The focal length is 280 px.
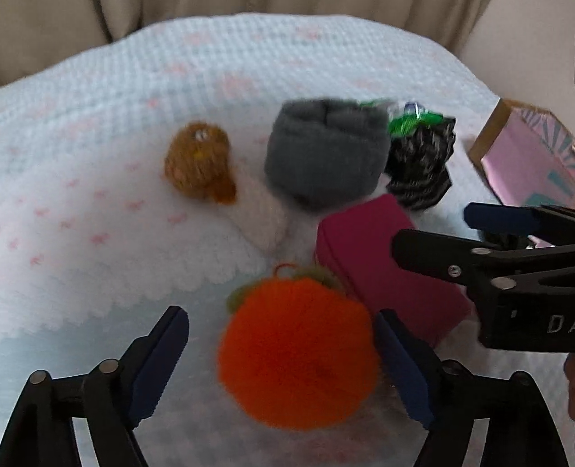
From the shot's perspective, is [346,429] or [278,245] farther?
[278,245]

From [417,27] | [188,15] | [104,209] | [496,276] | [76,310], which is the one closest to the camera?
[496,276]

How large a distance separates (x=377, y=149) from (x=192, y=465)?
0.215 m

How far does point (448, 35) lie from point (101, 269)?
3.760ft

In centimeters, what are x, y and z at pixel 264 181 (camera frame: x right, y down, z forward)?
(-1.8, -4.0, 21.2)

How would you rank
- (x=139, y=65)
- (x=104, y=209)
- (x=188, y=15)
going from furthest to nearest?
(x=188, y=15) → (x=139, y=65) → (x=104, y=209)

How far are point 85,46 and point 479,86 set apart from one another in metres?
0.924

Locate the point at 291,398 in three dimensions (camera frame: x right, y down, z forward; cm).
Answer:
(0.2, 6.5, 9.5)

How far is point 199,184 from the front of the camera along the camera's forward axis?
18.1 centimetres

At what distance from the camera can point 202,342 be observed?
0.137m

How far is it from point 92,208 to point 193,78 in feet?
0.726

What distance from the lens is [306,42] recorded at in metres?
0.396

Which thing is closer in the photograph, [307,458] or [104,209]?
[307,458]

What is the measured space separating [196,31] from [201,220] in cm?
39.3

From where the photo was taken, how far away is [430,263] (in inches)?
4.45

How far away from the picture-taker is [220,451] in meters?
0.102

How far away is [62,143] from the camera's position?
0.701 feet

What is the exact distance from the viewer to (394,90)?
36.2 cm

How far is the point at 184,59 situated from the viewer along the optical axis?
0.329 metres

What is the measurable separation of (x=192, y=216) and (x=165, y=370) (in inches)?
4.76

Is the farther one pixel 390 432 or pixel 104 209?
pixel 104 209

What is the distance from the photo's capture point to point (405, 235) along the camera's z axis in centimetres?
12.7

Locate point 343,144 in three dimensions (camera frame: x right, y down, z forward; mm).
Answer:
(36, -58, 173)
